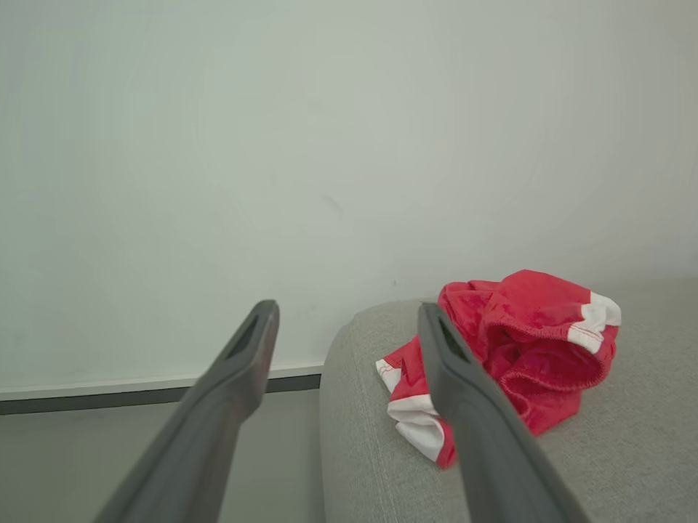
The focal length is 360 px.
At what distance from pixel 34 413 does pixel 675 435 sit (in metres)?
1.072

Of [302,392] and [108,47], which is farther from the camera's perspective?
[302,392]

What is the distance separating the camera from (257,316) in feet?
0.316

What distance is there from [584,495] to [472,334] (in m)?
0.134

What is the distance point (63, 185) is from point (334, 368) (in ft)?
1.800

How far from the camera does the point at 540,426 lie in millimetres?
248

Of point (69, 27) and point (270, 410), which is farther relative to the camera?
point (270, 410)

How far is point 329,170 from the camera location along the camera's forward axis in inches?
25.27

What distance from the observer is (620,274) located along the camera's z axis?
0.797 metres

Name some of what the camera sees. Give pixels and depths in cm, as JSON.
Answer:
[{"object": "light-grey seat", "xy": [689, 436], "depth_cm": 23.5}]

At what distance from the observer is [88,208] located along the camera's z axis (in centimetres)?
61.3

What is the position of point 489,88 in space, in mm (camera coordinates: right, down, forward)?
(240, -294, 622)

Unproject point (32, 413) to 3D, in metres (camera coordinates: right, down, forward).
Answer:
(-0.693, 0.331, 0.736)

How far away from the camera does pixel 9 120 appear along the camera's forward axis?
55.2 cm

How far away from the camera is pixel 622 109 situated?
2.164 feet

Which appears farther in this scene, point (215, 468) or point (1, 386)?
point (1, 386)

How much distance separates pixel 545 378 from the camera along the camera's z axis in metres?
0.264

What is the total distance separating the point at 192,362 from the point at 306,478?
1.128ft
